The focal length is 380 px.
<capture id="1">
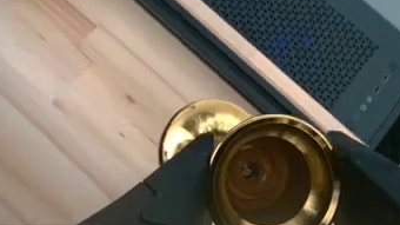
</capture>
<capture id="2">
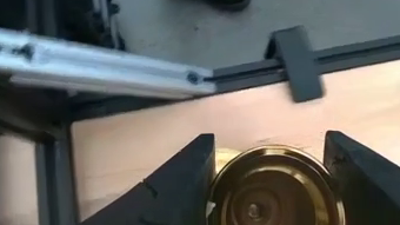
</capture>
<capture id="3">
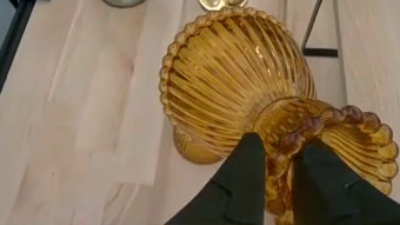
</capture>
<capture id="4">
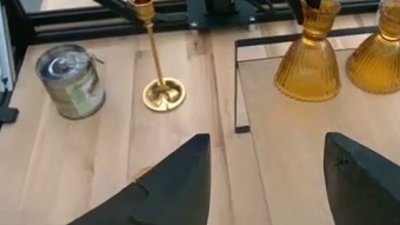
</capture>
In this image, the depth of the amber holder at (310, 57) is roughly thirty-nine centimetres.
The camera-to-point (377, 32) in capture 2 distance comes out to one hundred sixteen centimetres.
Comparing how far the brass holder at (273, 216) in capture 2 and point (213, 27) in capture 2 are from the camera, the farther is point (213, 27) in capture 2.
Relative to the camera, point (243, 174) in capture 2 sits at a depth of ten centimetres.
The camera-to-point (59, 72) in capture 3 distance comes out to forty-seven centimetres.
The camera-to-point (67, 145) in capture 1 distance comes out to thirty-two centimetres.
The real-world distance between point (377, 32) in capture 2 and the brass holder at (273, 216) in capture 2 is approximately one hundred twenty-three centimetres.
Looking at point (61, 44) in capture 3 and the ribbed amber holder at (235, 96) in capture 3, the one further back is point (61, 44) in capture 3.
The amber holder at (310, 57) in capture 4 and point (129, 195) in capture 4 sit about thirty-five centimetres from each other.
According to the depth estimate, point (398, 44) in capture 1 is fifty-one centimetres from the camera.
